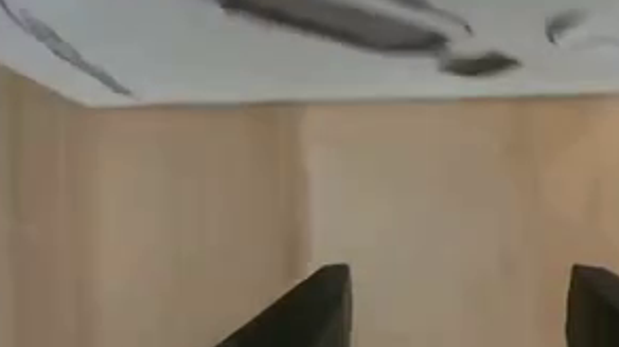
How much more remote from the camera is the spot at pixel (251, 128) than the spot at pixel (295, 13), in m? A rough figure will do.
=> 0.05 metres
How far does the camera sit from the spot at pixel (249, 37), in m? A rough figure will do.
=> 0.11 metres
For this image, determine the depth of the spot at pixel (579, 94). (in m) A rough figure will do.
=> 0.14 metres
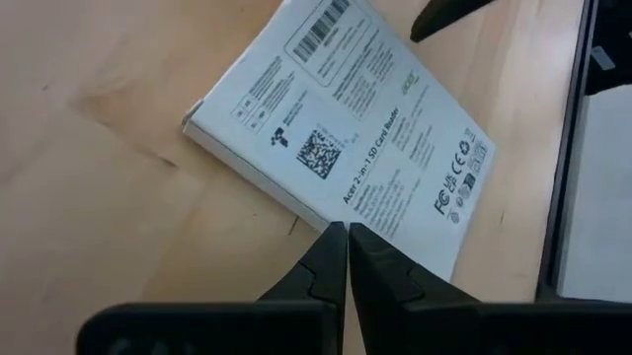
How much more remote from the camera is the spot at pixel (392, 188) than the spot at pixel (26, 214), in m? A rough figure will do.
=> 0.04 metres
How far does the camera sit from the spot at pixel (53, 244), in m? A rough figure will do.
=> 0.08 metres
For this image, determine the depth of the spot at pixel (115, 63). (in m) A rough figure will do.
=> 0.10 metres
